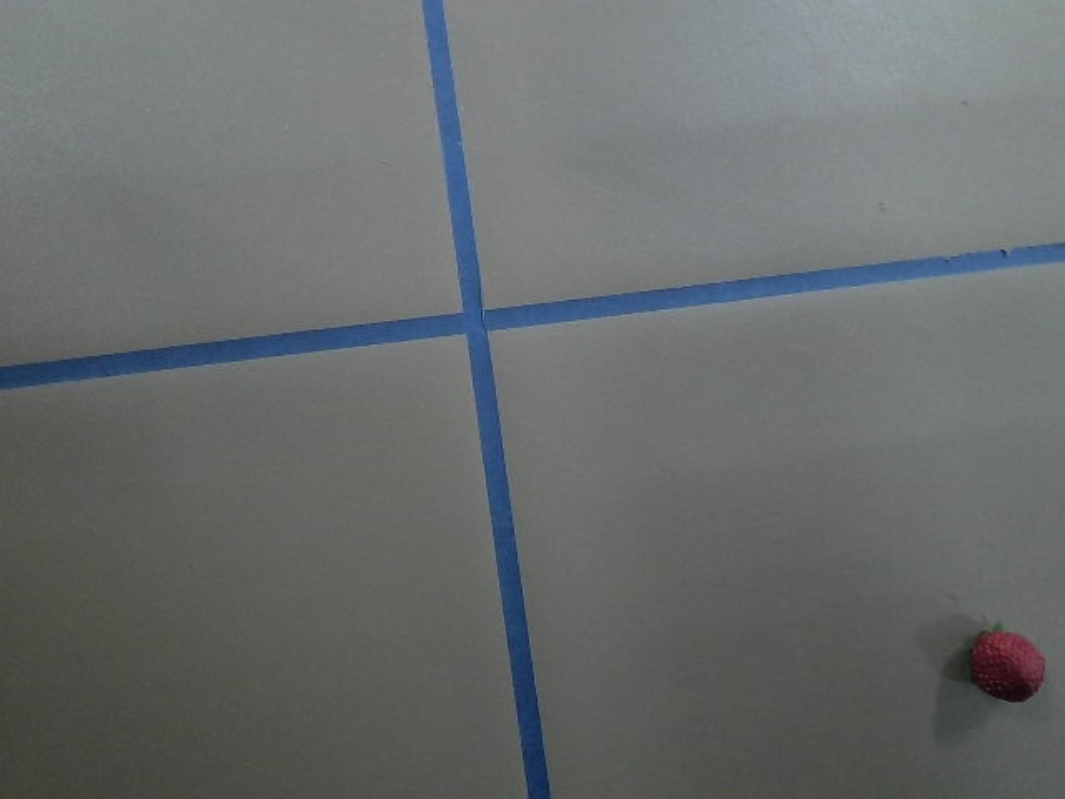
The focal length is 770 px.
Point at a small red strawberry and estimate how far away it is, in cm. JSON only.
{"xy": [1007, 665], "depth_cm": 34.1}
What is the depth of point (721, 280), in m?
0.37
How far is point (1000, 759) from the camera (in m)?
0.36
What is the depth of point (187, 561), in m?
0.33
